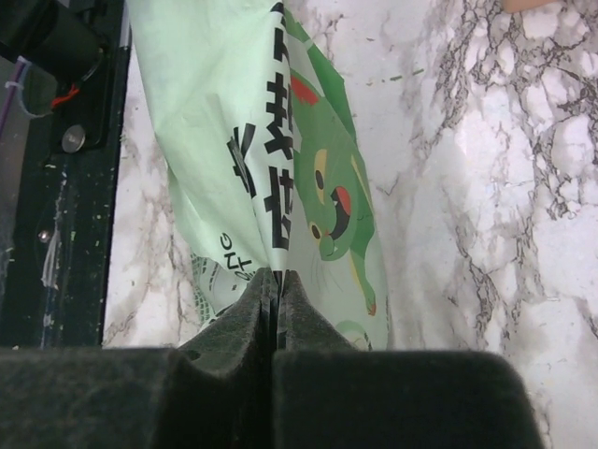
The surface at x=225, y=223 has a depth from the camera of 16 cm.
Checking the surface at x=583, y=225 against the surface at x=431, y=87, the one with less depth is the surface at x=583, y=225.
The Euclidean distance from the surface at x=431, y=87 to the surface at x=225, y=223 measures 21 cm.
